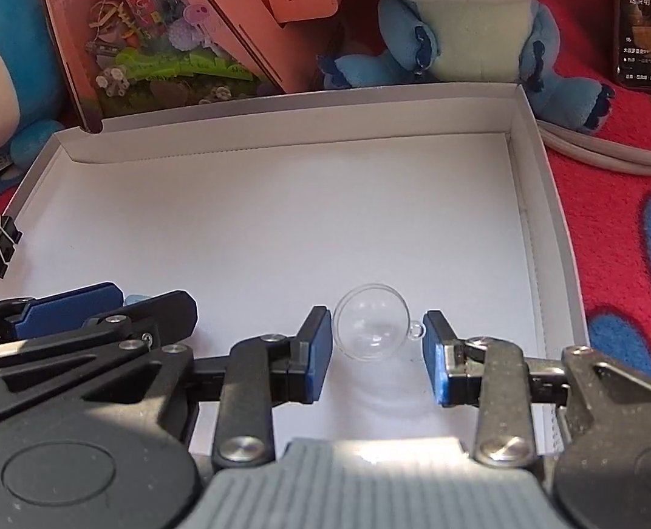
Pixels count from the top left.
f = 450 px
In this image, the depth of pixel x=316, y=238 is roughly 8 in.
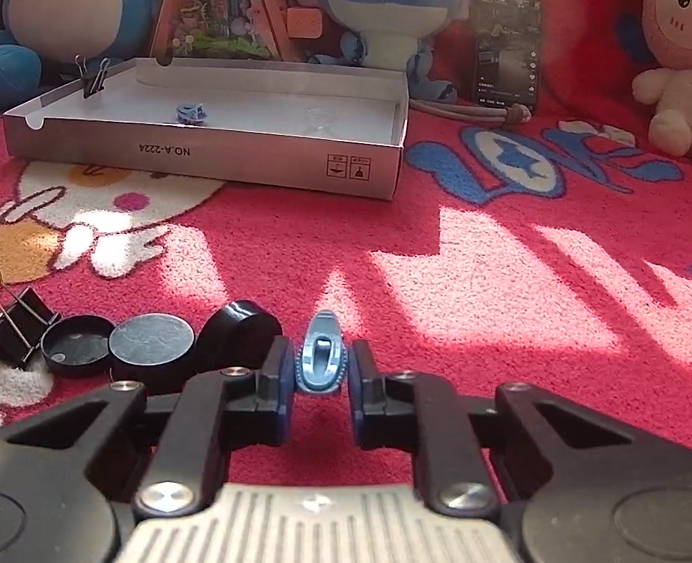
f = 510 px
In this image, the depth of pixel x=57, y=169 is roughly 13 in.
